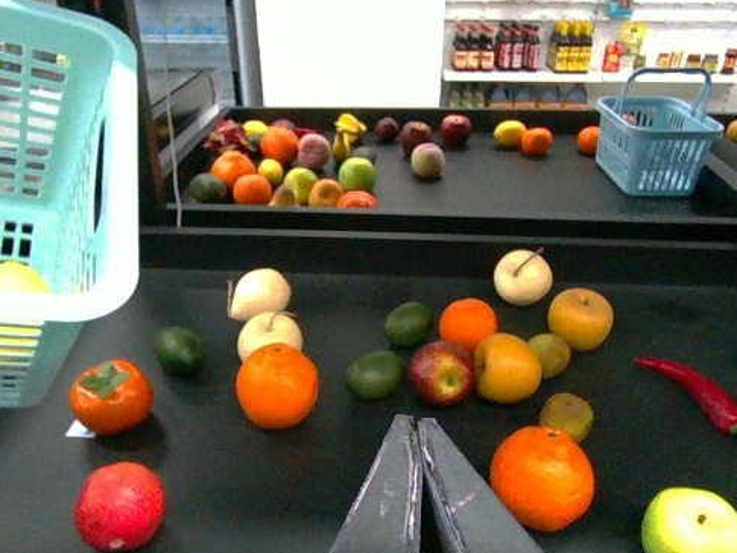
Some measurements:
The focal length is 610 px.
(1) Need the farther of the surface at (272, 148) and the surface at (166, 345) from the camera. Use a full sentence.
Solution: Of the surface at (272, 148) and the surface at (166, 345), the one farther from the camera is the surface at (272, 148).
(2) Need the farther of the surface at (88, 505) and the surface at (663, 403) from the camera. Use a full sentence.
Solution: Of the surface at (88, 505) and the surface at (663, 403), the one farther from the camera is the surface at (663, 403).
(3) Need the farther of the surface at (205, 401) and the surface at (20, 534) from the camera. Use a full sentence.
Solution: Of the surface at (205, 401) and the surface at (20, 534), the one farther from the camera is the surface at (205, 401).
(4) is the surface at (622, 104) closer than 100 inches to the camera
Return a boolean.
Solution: true
